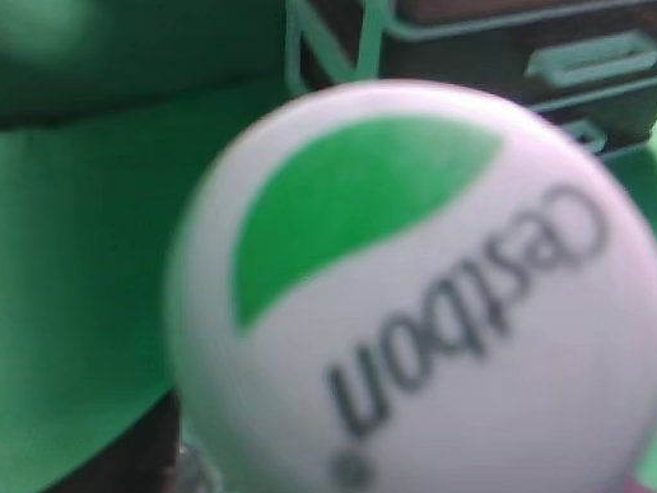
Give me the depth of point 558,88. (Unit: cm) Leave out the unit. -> 52.7
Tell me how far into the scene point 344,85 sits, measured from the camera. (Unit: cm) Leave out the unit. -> 54.9
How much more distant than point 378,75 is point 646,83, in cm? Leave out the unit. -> 9.3
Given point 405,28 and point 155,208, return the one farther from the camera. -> point 155,208
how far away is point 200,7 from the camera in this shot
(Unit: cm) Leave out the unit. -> 61.5
